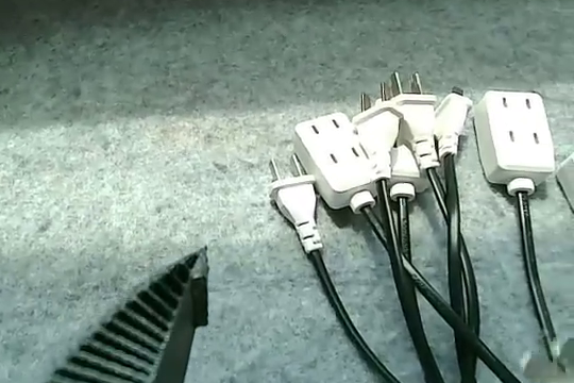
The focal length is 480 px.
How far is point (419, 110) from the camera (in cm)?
23.7
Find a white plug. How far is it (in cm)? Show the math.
Position in the image: (511, 121)
Edge pixels: (506, 92), (523, 191)
Apparent size = √((523 − 506)² + (191 − 92)²) = 100 px
Real size ≈ 5.4 cm
Depth = focal length × real size ÷ apparent size = 480 × 5.4 ÷ 100 = 25.9 cm
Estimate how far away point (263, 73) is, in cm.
29.7
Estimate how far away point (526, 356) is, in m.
0.208
